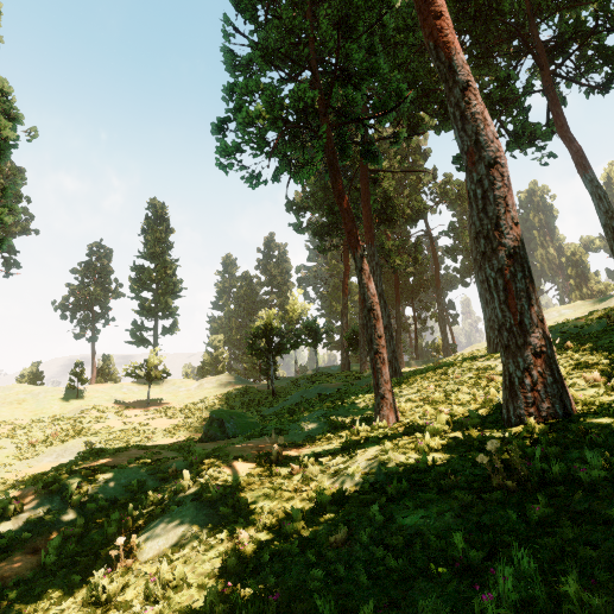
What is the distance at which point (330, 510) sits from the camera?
7.69 metres

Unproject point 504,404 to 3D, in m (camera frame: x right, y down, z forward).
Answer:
(4.82, 2.35, 9.42)

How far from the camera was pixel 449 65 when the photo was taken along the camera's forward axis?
10.6 m

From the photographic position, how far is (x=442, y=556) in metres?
5.24

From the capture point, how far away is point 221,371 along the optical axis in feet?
201

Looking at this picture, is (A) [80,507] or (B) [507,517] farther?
(A) [80,507]

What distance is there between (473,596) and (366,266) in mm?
9879

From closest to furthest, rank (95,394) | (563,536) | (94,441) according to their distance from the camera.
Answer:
(563,536)
(94,441)
(95,394)

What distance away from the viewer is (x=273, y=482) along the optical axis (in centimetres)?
1007

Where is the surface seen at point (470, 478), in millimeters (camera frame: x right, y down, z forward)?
(2916, 3019, 6931)

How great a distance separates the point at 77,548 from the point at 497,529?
898cm

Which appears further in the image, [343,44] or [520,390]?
[343,44]

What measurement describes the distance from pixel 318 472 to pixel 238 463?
8.73 ft

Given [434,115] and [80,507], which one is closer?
[80,507]

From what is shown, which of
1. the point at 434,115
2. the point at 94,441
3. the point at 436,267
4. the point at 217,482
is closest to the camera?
the point at 217,482

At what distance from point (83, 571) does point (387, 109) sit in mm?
17114

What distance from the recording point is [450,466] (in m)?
7.87

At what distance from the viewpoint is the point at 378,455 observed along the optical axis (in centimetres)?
904

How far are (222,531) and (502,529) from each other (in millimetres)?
5610

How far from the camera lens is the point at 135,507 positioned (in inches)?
424

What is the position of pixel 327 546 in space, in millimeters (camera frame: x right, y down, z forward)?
(336, 3932, 6496)

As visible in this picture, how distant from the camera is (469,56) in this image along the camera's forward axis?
22.5 meters

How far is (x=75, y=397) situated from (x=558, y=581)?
138 ft
